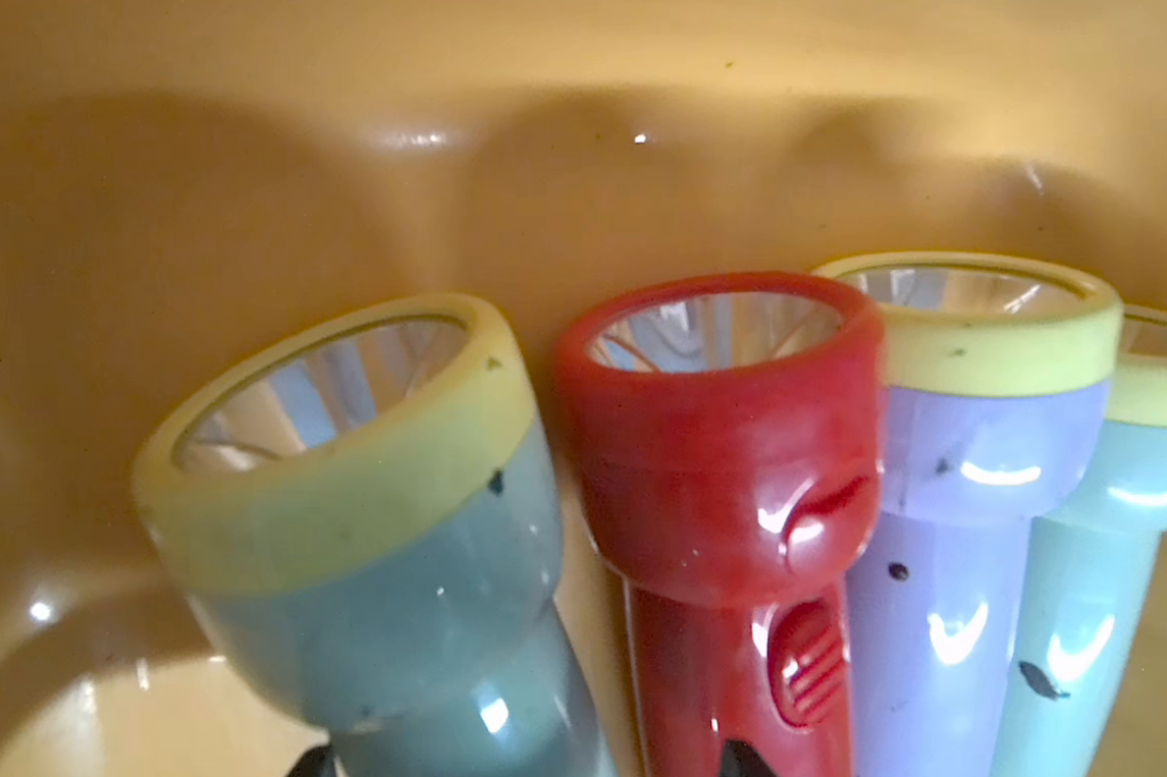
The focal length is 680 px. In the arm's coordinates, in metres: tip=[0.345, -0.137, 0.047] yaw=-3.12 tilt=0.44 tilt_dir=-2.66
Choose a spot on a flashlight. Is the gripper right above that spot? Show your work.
Flashlight: at (722, 375)
Spot straight below the gripper: (527, 753)
Gap right in the image ~ 0.022 m
Gap up in the image ~ 0.051 m
Image right, in the arm's axes = (cos(yaw), sin(yaw)) = (cos(-3.12), sin(-3.12)) = (-1.000, -0.022)
Image up, in the arm's axes = (-sin(yaw), cos(yaw)) = (0.022, -1.000)
Move = gap right * image right + gap up * image up = 0.022 * (-1.000, -0.022) + 0.051 * (0.022, -1.000) = (-0.021, -0.051) m
Goal = tip + move = (0.345, -0.137) + (-0.021, -0.051) = (0.324, -0.188) m
Distance to move = sqrt((-0.021)**2 + (-0.051)**2) = 0.055 m
Lined up (within 0.02 m)? 0.055 >= 0.02, so no
